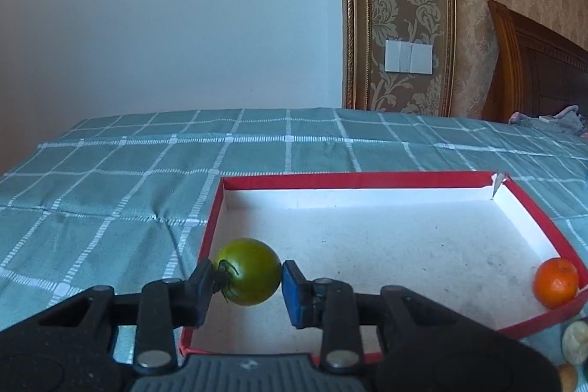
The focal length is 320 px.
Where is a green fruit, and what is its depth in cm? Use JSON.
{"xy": [250, 262], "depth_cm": 13.0}
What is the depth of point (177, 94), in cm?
80.9
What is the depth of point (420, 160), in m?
0.405
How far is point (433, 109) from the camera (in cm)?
86.5
